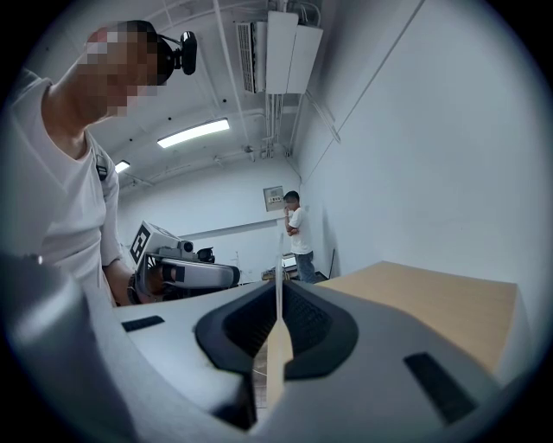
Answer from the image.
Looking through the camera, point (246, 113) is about 5.8 ft away.
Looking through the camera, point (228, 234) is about 9.5 ft away.
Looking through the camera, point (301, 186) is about 9.5 ft away.
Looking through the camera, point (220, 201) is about 9.3 ft away.
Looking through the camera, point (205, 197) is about 9.3 ft away.
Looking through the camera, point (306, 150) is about 7.1 ft away.
